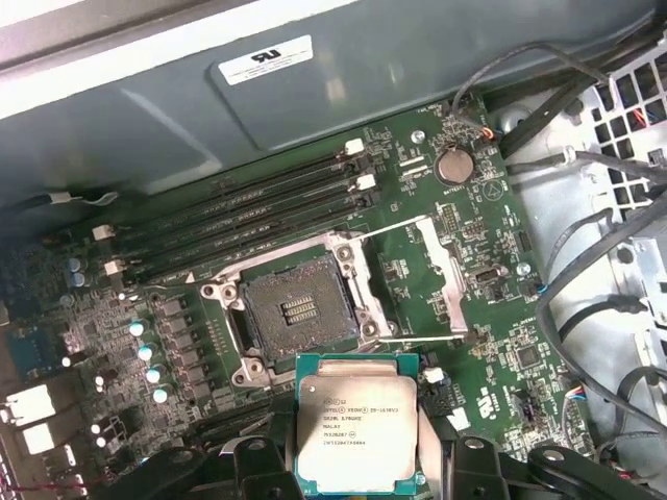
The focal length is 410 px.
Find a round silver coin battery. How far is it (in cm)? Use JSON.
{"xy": [450, 164], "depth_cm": 24.0}
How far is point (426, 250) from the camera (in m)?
0.248
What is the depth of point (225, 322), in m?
0.246
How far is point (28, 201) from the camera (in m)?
0.190
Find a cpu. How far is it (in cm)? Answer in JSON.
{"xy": [356, 427], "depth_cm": 14.4}
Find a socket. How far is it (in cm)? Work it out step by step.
Pixel: (298, 311)
Edge pixels: (232, 331), (369, 285)
Apparent size = √((369 − 232)² + (331 − 285)²) = 145 px
Real size ≈ 8.5 cm
Distance = focal length × real size ÷ apparent size = 410 × 8.5 ÷ 145 = 24.0 cm
